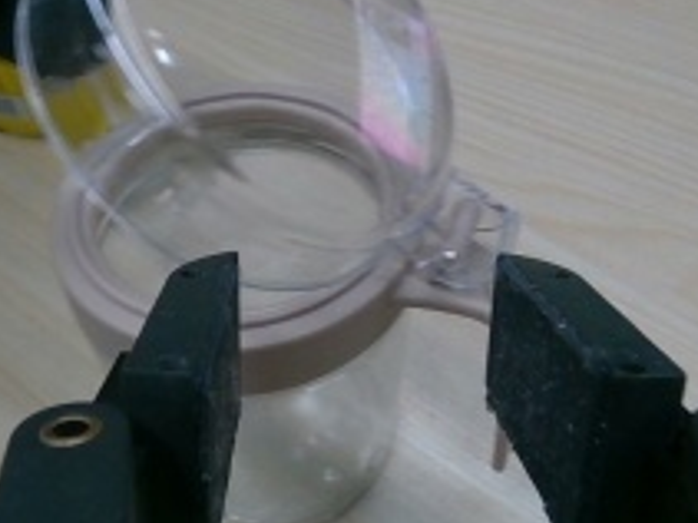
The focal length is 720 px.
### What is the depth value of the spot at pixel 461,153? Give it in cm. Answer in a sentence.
In this image, the depth of the spot at pixel 461,153 is roughly 30.5 cm.

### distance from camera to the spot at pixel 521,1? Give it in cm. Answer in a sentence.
From the lens, the spot at pixel 521,1 is about 38.7 cm away.

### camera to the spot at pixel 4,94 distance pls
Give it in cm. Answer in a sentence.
Relative to the camera, the spot at pixel 4,94 sits at a depth of 28.8 cm.

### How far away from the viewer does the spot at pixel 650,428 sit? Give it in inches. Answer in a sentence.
The distance from the camera to the spot at pixel 650,428 is 2.9 in.

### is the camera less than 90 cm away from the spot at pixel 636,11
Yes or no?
yes

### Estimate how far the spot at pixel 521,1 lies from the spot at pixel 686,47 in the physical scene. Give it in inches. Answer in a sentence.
The distance separating the spot at pixel 686,47 and the spot at pixel 521,1 is roughly 3.3 in.

